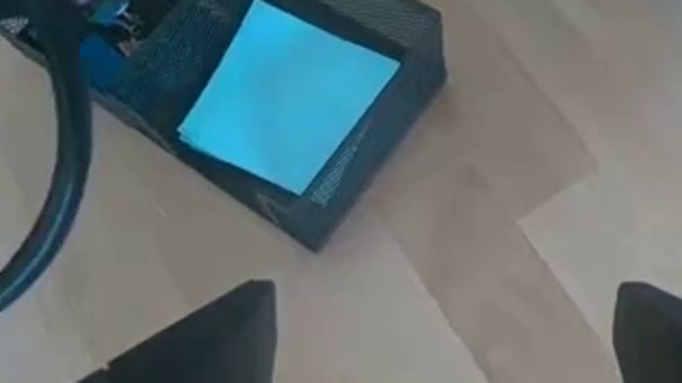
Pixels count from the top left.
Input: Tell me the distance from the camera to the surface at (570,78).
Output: 32.0 centimeters.
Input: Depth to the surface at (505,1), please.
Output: 34.2 centimeters.
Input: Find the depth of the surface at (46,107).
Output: 36.8 centimeters.
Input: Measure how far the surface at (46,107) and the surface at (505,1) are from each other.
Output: 23.7 centimeters.
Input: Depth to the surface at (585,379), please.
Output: 27.1 centimeters.
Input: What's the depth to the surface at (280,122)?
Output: 32.5 centimeters.
